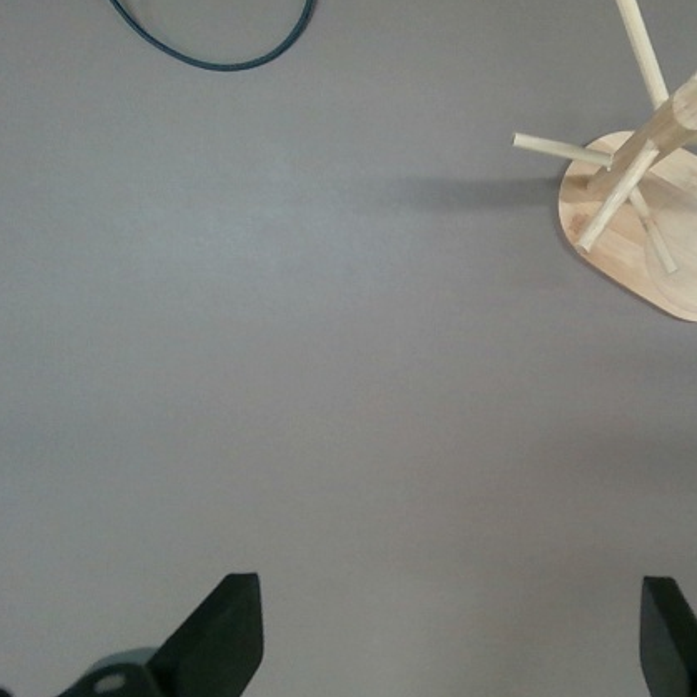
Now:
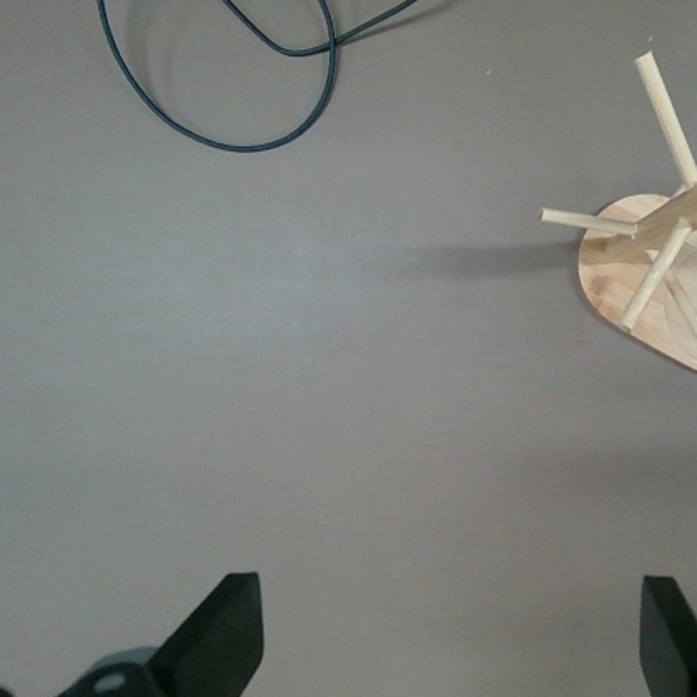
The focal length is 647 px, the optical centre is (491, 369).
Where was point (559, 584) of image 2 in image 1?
[526, 523]
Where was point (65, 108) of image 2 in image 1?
[36, 15]
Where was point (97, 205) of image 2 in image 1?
[70, 119]
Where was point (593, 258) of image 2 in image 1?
[573, 196]
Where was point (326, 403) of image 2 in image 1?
[299, 332]
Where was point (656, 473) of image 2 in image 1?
[627, 417]
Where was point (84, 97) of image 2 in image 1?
[55, 3]
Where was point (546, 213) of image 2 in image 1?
[518, 138]
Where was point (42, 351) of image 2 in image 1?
[14, 268]
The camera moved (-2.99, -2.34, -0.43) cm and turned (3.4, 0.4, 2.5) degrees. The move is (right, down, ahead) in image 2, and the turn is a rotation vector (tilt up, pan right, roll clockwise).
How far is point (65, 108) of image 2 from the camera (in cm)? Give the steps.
Match in image 1: (36, 15)
Lens distortion: small
Without the rotation = (36, 15) rotated by (-3.4, -0.4, -2.5) degrees = (29, 81)
Disparity in x = 29 - 65 = -36 px
Pixels from centre = 29 - 491 = -462 px
Depth = (focal length * move right - pixels from centre * move ahead) / disparity = (647 * (-2.99) - (-462) * (-0.43)) / (-36) = (-1934.53 - 198.66) / (-36) = -2133.19 / (-36) = 59.3 cm
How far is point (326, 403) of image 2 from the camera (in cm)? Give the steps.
Match in image 1: (299, 332)
Lens distortion: small
Without the rotation = (299, 332) rotated by (-3.4, -0.4, -2.5) degrees = (294, 379)
Disparity in x = 294 - 326 = -32 px
Pixels from centre = 294 - 491 = -197 px
Depth = (focal length * move right - pixels from centre * move ahead) / disparity = (647 * (-2.99) - (-197) * (-0.43)) / (-32) = (-1934.53 - 84.71) / (-32) = -2019.24 / (-32) = 63.1 cm
